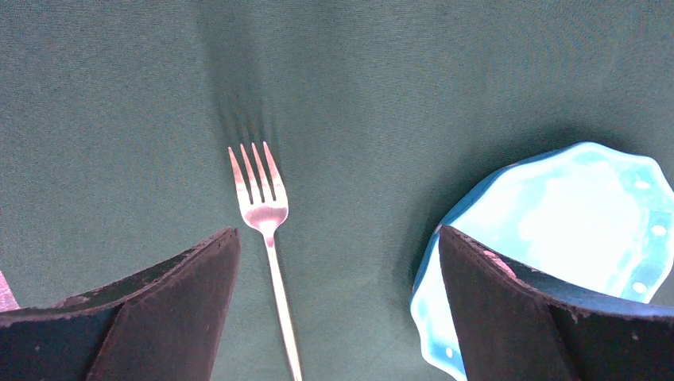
Input: To put the plate at pixel x=588, y=192 at the image centre by sliding the object itself, should it move left or right?
A) left
B) right
Output: A) left
Input: Which vertical edge of the picture, right or left, is nearest to the plate at pixel x=588, y=192?
A) right
B) left
Output: A) right
